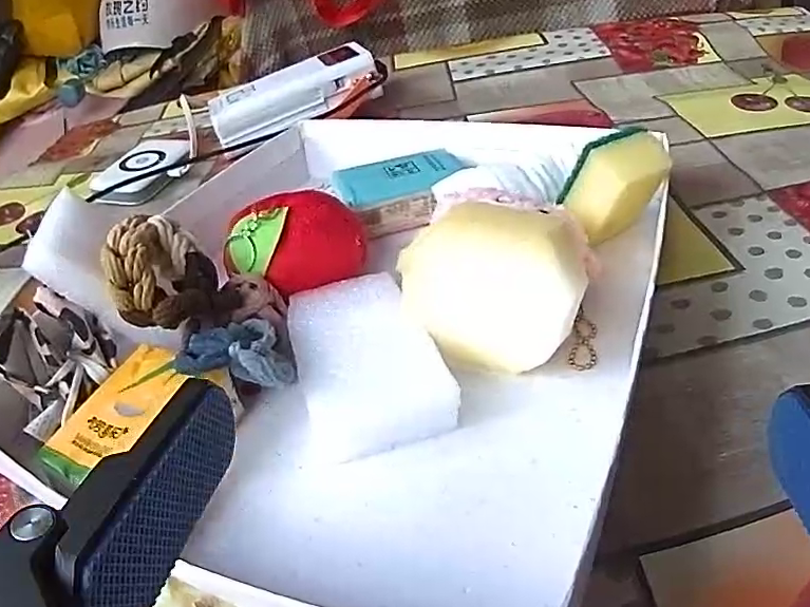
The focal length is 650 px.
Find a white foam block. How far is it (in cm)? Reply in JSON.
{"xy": [376, 382], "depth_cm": 22.2}
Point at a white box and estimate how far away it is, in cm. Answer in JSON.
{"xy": [440, 554], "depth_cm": 17.8}
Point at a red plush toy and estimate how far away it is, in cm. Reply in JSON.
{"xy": [299, 240], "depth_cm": 27.5}
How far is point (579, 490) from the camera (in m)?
0.196
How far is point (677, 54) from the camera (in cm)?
61.4
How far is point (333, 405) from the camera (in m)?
0.214
